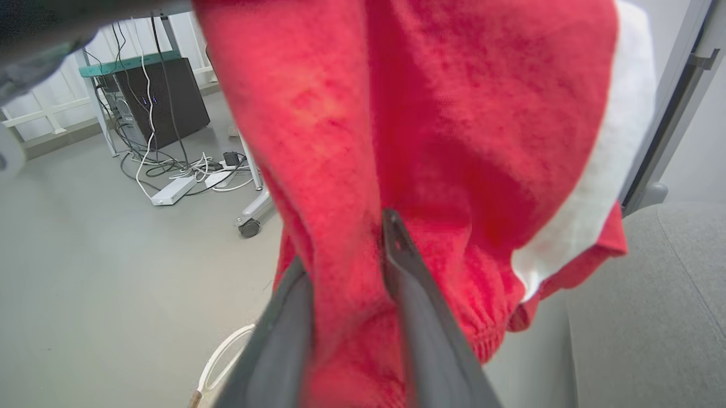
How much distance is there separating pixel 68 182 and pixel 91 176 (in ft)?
0.38

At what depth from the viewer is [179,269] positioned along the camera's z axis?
80.7 centimetres

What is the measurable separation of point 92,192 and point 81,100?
4.795 ft

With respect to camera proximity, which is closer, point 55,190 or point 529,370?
point 529,370

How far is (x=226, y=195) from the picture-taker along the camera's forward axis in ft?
3.78

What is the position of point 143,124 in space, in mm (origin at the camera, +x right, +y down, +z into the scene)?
(-1287, -459, 1606)

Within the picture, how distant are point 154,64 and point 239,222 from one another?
1.47 metres

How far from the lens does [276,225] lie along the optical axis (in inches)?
37.08

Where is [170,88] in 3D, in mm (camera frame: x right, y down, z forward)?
(-1260, -756, 1804)

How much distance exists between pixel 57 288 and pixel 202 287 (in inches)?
19.11

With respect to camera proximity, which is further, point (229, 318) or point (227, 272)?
point (227, 272)

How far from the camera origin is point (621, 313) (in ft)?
1.01

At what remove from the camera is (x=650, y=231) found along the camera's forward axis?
328mm

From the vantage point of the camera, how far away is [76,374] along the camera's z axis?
1.844 feet

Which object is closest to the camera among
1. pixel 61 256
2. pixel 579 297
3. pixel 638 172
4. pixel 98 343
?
pixel 579 297

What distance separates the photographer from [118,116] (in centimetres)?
162.2

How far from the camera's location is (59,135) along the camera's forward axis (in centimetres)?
195.4

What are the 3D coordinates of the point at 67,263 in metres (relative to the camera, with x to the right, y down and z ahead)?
(-0.974, 0.205, 0.874)

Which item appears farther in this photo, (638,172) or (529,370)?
(638,172)

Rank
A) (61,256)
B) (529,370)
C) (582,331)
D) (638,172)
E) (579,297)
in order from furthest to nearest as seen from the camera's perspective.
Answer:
1. (61,256)
2. (638,172)
3. (529,370)
4. (579,297)
5. (582,331)

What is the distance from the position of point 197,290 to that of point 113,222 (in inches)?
25.34

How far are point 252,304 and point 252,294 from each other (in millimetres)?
31

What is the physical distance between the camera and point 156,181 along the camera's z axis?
1.34 m
